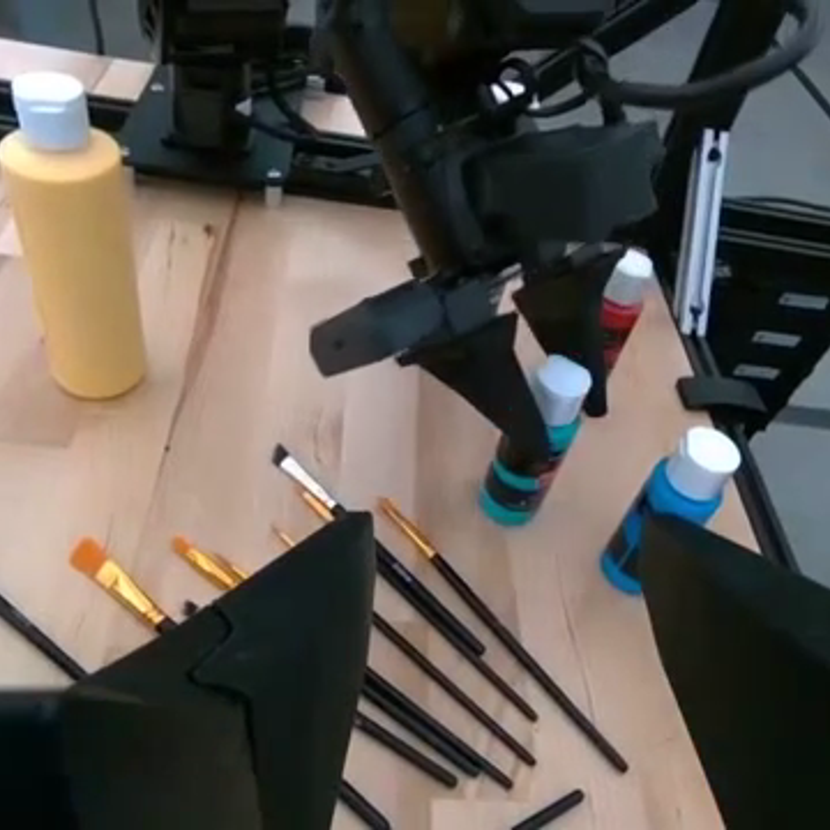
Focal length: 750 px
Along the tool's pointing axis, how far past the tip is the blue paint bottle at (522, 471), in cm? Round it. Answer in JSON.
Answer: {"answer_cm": 24}
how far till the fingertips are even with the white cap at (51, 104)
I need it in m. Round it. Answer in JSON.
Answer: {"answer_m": 0.23}
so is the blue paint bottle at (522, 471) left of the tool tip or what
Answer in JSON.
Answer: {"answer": false}
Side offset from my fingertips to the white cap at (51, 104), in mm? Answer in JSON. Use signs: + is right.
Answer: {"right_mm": -171}
